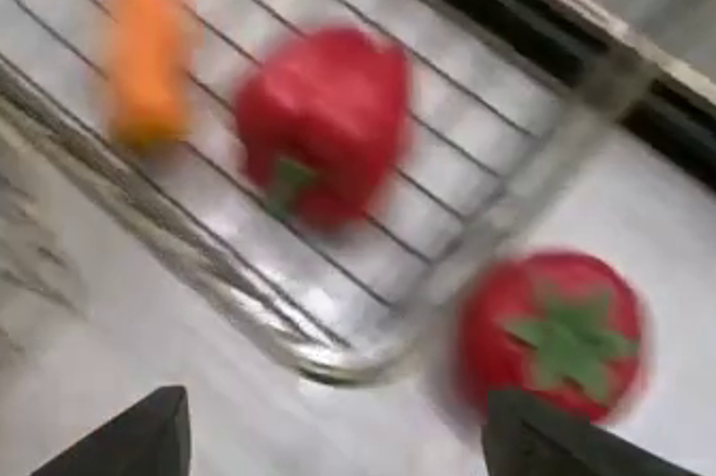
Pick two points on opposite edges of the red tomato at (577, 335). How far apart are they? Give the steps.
Real span ~ 6.4 cm
Edge pixels: (455, 323), (644, 342)
Span in pixels = sqrt((644 - 455)**2 + (342 - 323)**2) = 190 px
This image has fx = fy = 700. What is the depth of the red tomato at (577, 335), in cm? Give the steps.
Depth = focal length * real span / span in pixels = 700 * 6.4 / 190 = 23.6 cm
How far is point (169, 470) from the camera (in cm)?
9.3
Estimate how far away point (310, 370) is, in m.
0.294
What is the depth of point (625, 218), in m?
0.306
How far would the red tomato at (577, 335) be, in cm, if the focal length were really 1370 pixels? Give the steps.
Depth = focal length * real span / span in pixels = 1370 * 6.4 / 190 = 46.1 cm
